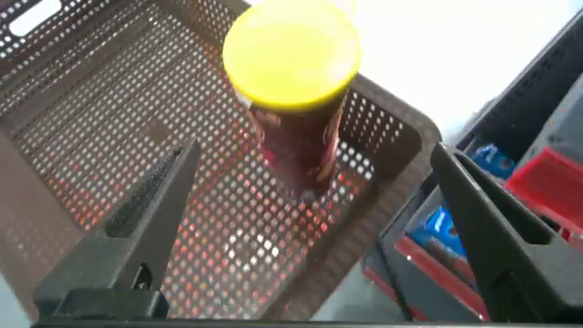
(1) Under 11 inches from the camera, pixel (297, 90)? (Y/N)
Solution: Y.
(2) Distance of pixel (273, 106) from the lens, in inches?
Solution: 5.5 inches.
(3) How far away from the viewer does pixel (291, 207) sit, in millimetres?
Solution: 316 millimetres.
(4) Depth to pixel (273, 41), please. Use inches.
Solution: 5.8 inches.
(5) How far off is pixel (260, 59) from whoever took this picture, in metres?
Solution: 0.146 metres.
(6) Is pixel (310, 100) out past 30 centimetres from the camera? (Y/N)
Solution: N.
